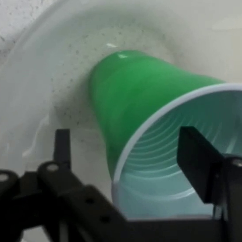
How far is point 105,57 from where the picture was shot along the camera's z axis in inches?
9.63

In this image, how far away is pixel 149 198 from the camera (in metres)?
0.19

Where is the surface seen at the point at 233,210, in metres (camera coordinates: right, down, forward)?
(0.032, 0.026, 0.100)

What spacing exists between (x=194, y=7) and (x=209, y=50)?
0.04 meters

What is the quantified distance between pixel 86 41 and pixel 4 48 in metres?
0.06

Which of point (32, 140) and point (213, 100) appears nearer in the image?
point (213, 100)

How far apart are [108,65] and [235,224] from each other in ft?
0.51

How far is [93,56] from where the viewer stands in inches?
9.50

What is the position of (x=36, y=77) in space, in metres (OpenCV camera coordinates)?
(-0.064, -0.033, 0.234)

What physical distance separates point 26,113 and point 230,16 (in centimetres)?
17.2

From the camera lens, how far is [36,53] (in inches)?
8.93

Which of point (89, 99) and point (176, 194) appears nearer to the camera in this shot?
point (176, 194)

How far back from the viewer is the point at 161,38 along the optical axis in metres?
0.25

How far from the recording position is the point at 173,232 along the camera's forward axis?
0.10 meters

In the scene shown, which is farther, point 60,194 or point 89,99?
point 89,99

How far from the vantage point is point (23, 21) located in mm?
215

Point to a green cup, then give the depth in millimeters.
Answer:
[130, 85], 180 millimeters

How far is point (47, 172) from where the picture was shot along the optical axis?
11.8cm
